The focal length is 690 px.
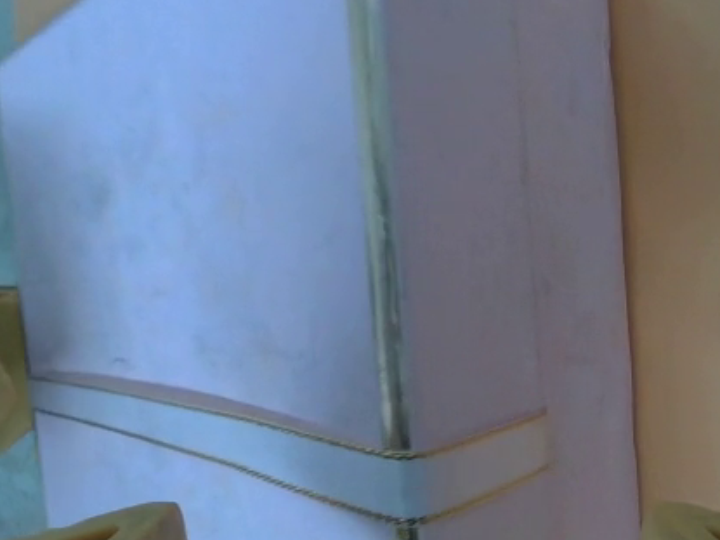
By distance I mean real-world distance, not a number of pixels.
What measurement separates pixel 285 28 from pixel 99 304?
0.289 feet

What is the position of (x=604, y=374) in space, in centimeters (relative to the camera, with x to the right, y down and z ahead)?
(4.6, 1.9, 12.4)

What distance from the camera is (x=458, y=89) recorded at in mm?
94

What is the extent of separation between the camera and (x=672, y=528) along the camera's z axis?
0.259 ft

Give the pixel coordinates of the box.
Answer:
(257,205)

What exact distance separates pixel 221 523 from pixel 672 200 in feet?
0.341

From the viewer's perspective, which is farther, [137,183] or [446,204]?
[137,183]

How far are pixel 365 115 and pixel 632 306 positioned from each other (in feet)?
0.256

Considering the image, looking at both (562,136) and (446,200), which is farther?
(562,136)

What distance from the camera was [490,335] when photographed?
0.099 metres

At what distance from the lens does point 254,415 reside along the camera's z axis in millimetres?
113

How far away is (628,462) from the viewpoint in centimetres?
13.0

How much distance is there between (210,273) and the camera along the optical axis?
0.391 feet

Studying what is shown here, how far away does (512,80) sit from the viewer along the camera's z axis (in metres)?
0.104

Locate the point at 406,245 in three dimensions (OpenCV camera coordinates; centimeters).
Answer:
(0.6, -0.3, 8.7)

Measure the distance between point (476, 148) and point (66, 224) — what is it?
0.367ft

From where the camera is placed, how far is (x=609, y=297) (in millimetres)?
126

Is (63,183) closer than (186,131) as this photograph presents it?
No
